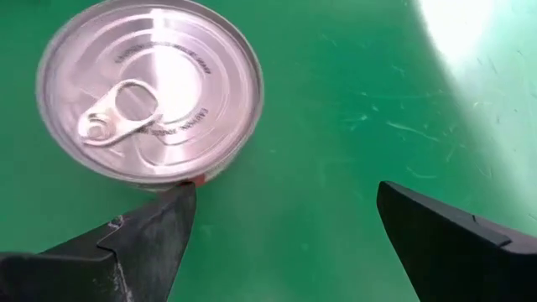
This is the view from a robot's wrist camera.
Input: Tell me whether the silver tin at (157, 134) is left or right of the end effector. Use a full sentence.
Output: In this image, the silver tin at (157, 134) sits on the gripper's left.
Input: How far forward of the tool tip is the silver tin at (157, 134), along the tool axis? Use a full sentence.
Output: Only counting the approach direction, the silver tin at (157, 134) is forward of the fingertip plane by 0.006 meters.
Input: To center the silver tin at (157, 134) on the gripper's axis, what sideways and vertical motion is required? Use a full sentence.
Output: Aligning the claw with the silver tin at (157, 134) in gripper coordinates takes 0.053 meters to the left and 0.024 meters up.
